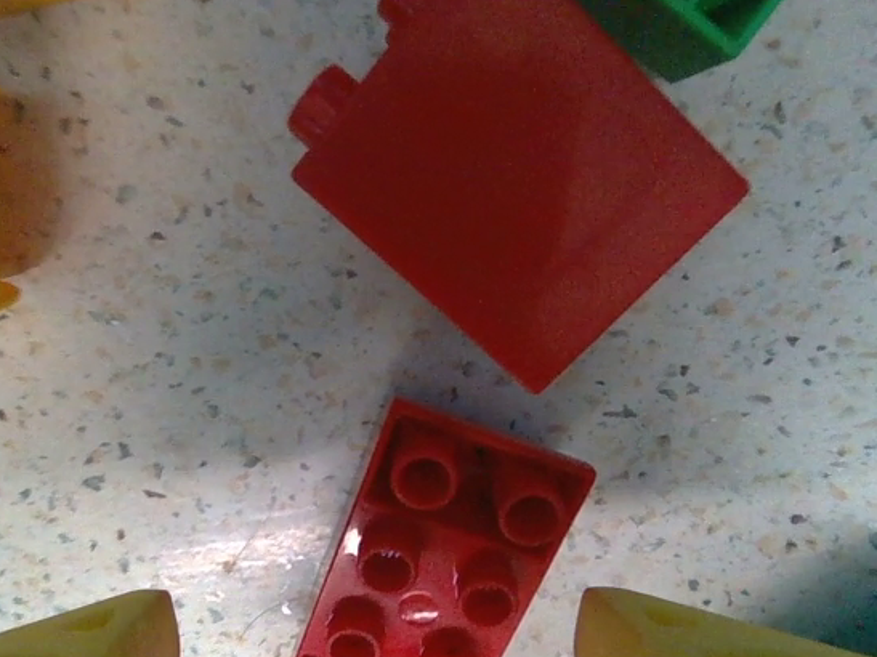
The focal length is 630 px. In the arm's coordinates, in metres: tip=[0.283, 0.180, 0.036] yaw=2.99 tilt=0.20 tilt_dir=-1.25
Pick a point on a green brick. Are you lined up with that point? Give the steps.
Green brick: at (678, 37)
Spot straight below the gripper: (378, 601)
Error right in the image ≈ 0.036 m
Error up in the image ≈ 0.078 m
Image right, in the arm's axes = (cos(yaw), sin(yaw)) = (cos(2.99), sin(2.99)) = (-0.989, 0.151)
Image up, in the arm's axes = (-sin(yaw), cos(yaw)) = (-0.151, -0.989)
Move = error right × image right + error up × image up = 0.036 × (-0.989, 0.151) + 0.078 × (-0.151, -0.989) = (-0.047, -0.072) m
Target = tip + move = (0.283, 0.180) + (-0.047, -0.072) = (0.236, 0.108) m
Distance to move = √((-0.047)² + (-0.072)²) = 0.086 m
Lined up (within 0.02 m)? 0.086 ≥ 0.02, so no
